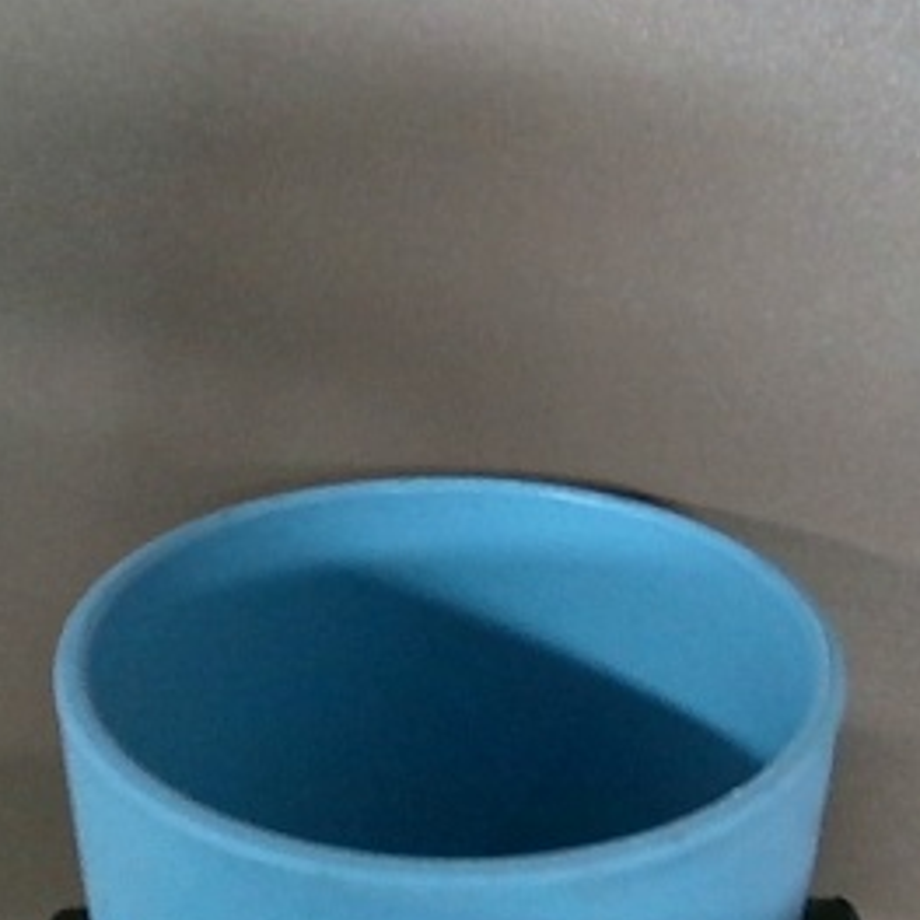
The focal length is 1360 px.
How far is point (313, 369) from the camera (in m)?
0.151
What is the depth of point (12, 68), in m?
0.143
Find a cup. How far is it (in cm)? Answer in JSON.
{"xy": [449, 764], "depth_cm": 16.9}
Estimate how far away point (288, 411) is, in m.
0.153
